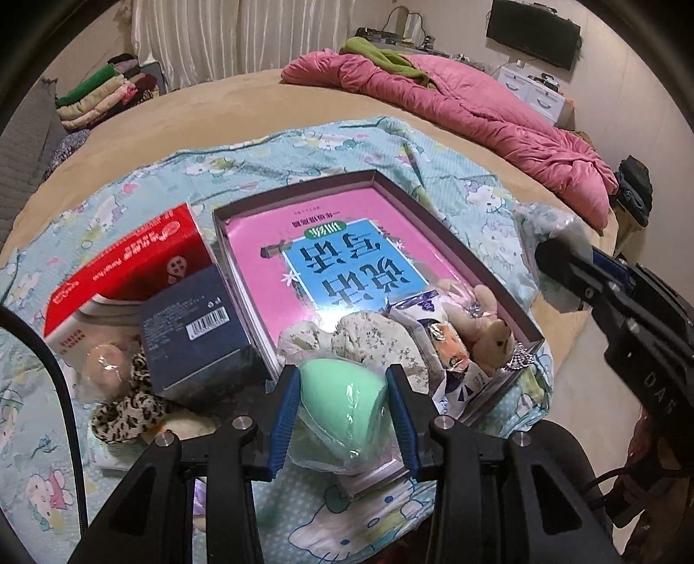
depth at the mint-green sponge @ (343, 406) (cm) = 10.7
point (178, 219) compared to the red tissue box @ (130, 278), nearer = red tissue box @ (130, 278)
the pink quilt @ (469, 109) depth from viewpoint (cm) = 55.7
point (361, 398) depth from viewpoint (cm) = 11.0
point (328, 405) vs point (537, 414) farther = point (537, 414)
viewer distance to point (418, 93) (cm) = 60.3
